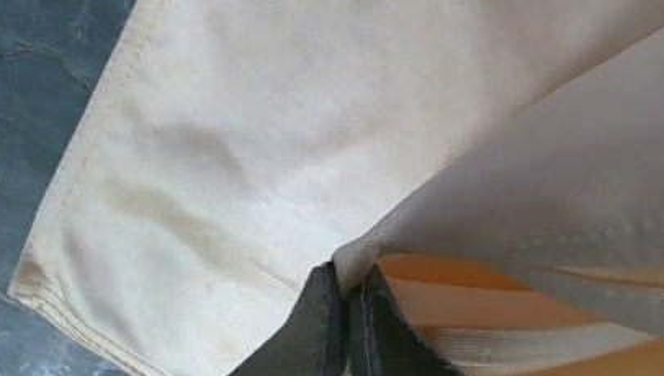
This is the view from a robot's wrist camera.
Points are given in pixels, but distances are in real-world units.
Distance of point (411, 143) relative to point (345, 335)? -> 90 mm
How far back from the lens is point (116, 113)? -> 205 mm
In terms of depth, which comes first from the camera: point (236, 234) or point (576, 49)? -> point (576, 49)
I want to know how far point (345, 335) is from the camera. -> 106 mm
